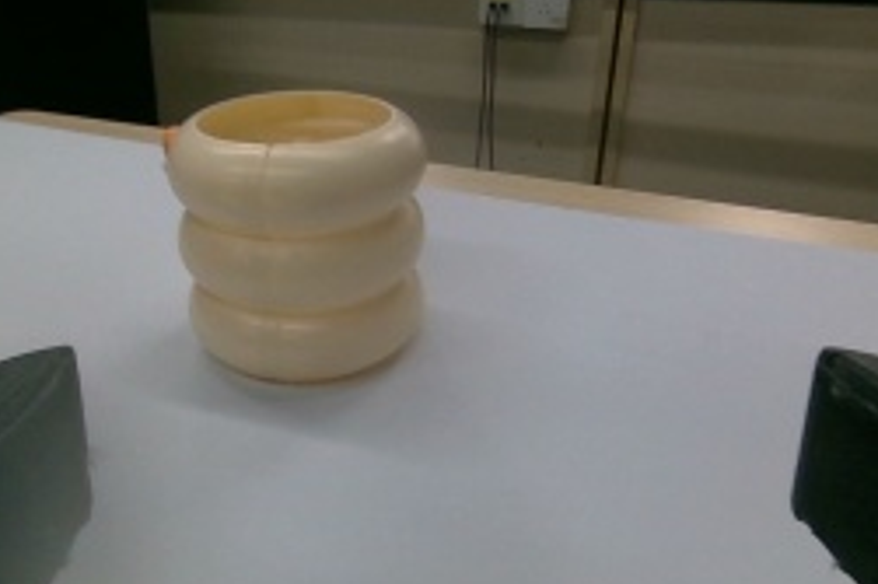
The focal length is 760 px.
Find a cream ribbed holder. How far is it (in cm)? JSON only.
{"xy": [295, 162], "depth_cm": 26.5}
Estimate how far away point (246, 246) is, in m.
0.283
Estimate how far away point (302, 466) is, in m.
0.270
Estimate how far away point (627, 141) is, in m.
1.517
